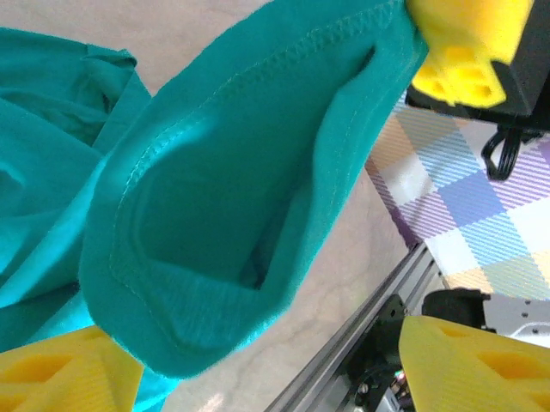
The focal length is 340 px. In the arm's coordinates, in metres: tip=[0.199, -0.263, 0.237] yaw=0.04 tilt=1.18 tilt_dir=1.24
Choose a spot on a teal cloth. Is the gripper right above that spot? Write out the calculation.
Teal cloth: at (167, 219)
Going straight down, the gripper lands at: (64, 390)
Error right in the image ~ -0.036 m, ignoring height (the point only appears right of the landing spot because of the viewpoint)
Error up in the image ~ 0.023 m
Image right, in the arm's axes = (cos(yaw), sin(yaw)) = (cos(0.04), sin(0.04)) = (0.999, 0.040)
Image up, in the arm's axes = (-sin(yaw), cos(yaw)) = (-0.040, 0.999)
Move = error right * image right + error up * image up = -0.036 * (0.999, 0.040) + 0.023 * (-0.040, 0.999) = (-0.037, 0.022) m
Target = tip + move = (0.199, -0.263) + (-0.037, 0.022) = (0.162, -0.241) m
Length of the move = sqrt((-0.037)**2 + 0.022**2) = 0.043 m
Lined up (within 0.02 m)? 0.043 >= 0.02, so no
